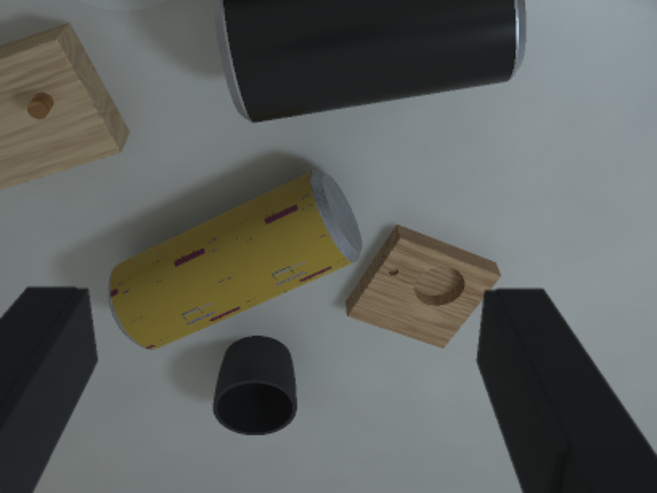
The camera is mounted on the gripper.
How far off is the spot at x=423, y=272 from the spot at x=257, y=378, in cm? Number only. 11.7
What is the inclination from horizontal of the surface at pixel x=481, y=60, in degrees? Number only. 18
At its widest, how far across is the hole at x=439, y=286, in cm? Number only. 3.1
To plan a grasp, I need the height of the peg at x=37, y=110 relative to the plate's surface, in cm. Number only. 1.0
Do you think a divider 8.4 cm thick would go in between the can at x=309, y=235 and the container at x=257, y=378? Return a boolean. false
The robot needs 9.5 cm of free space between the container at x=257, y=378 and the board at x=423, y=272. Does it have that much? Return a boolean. false
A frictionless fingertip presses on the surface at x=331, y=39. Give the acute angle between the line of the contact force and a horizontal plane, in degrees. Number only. 73
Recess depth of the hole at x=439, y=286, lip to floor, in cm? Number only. 0.9
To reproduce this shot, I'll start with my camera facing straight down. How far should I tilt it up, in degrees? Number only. 38
